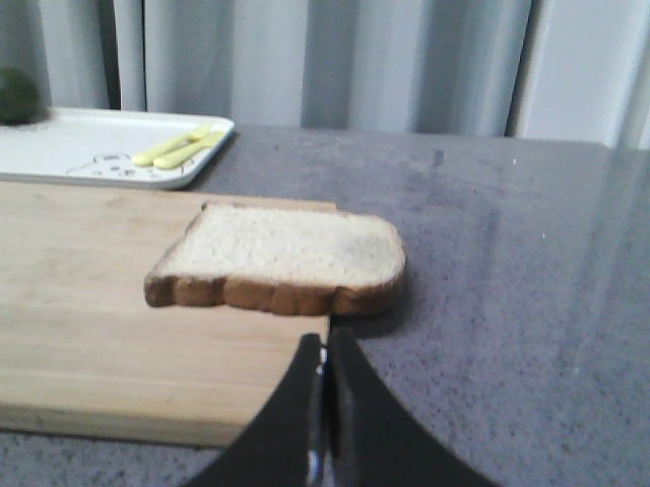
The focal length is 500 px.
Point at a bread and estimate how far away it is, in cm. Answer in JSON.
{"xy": [310, 263], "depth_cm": 28.2}
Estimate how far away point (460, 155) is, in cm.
63.3
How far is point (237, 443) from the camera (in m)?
0.071
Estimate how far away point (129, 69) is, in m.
0.710
